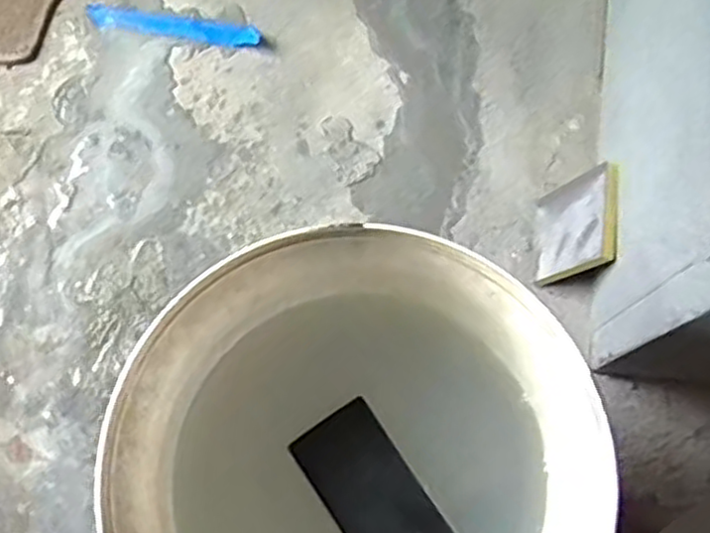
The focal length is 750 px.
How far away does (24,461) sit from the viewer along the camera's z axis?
775 millimetres

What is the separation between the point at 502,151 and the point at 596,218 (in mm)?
184

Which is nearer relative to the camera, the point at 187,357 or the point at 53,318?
the point at 187,357

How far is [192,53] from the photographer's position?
906 millimetres

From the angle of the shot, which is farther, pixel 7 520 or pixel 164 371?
pixel 7 520

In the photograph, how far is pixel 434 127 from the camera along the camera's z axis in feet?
2.863

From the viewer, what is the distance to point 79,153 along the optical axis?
875 millimetres

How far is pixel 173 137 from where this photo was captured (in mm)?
879

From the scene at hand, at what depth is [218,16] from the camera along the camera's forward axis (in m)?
0.925

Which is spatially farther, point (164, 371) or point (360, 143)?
point (360, 143)

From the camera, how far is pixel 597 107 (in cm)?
81.0

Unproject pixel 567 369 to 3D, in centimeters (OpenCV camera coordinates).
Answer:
(13.5, 6.6, 47.8)

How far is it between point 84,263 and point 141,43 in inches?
10.86

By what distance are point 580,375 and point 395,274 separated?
14.6 centimetres

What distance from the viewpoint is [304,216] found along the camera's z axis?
849 millimetres

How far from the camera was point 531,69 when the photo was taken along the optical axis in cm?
84.0

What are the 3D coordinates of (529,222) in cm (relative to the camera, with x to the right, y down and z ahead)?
(18.3, -4.6, 79.7)

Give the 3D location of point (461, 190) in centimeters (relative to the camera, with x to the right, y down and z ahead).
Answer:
(11.9, -8.5, 84.5)

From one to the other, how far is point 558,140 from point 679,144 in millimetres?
268

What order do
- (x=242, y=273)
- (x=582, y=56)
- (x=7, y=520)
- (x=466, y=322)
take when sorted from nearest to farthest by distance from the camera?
(x=242, y=273) → (x=466, y=322) → (x=7, y=520) → (x=582, y=56)

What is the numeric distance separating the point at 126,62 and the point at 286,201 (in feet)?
0.861

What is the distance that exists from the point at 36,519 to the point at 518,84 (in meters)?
0.686

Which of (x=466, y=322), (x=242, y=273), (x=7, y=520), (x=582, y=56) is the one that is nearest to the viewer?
(x=242, y=273)
